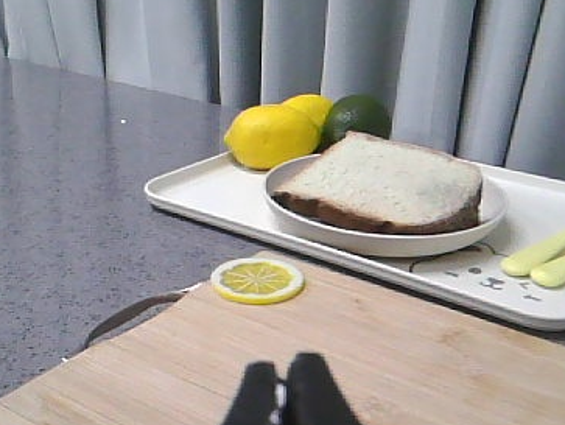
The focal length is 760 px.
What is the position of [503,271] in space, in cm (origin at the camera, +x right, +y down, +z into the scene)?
(15.9, 4.2, 55.3)

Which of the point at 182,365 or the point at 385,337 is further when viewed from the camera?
the point at 385,337

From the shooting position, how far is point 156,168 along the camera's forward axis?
74.8 cm

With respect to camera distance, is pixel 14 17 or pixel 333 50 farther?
pixel 14 17

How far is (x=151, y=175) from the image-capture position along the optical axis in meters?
0.73

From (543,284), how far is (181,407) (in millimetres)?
285

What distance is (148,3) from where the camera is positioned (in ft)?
3.43

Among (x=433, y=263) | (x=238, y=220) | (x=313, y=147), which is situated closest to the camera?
(x=433, y=263)

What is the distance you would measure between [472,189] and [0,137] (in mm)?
518

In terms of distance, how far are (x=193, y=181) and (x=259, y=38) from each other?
1.149 ft

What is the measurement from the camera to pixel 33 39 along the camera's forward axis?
1.20 metres

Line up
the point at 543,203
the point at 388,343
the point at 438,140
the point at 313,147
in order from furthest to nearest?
the point at 438,140
the point at 313,147
the point at 543,203
the point at 388,343

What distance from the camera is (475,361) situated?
41.3 centimetres

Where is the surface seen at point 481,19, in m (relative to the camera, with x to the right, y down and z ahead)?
(0.202, -0.196, 0.781)

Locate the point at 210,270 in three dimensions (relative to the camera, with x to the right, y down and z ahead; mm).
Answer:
(-51, 41, 545)

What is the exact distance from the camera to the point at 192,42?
101.6 cm

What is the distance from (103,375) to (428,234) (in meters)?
0.26

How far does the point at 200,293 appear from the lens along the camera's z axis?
47.3 centimetres

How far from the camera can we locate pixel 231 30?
97.5 centimetres

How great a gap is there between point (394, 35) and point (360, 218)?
0.38 m

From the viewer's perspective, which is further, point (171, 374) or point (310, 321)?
point (310, 321)

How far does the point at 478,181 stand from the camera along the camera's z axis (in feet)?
1.87

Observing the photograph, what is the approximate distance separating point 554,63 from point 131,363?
53.2 cm
